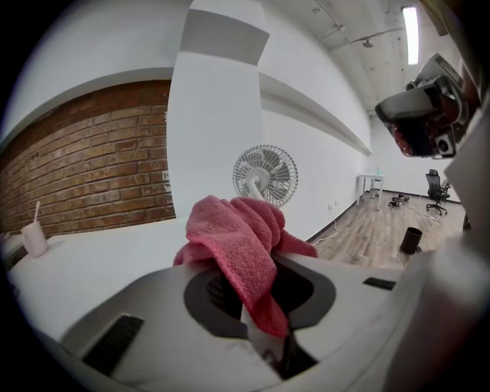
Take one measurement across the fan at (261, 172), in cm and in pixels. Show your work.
True size ≈ 13.3 cm
Endpoints: (235, 165), (297, 182)
Apparent size = √((297 - 235)² + (182 - 165)²) = 64 px
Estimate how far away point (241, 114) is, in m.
0.448
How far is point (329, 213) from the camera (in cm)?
139.3
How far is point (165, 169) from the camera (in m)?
0.484
